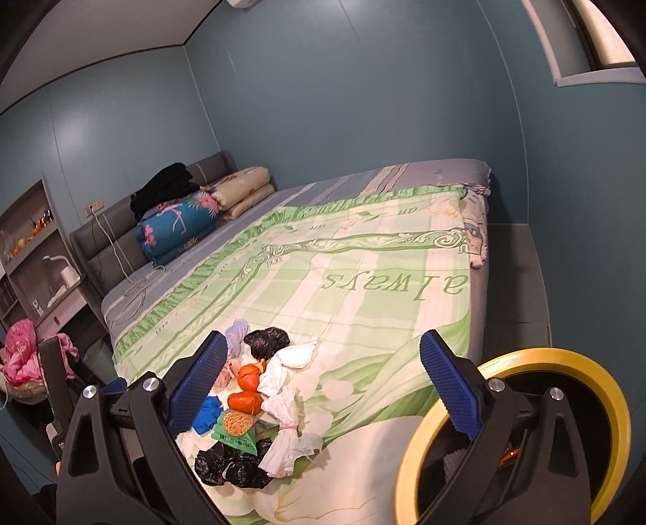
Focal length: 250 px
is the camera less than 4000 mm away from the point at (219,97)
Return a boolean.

true

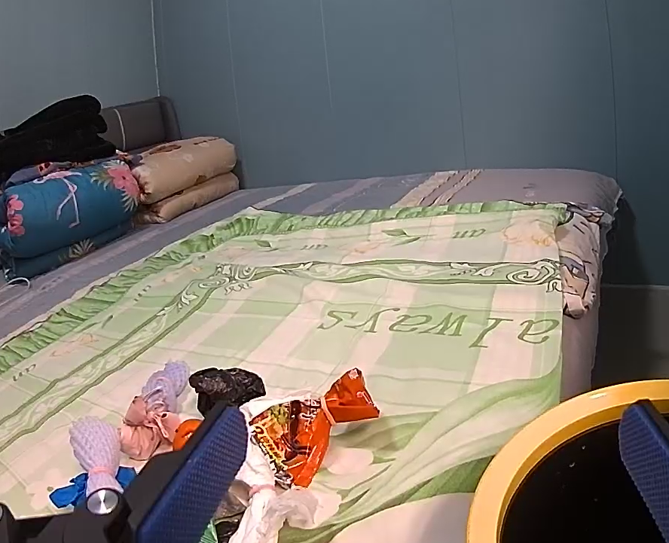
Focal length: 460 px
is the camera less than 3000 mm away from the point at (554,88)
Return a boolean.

true

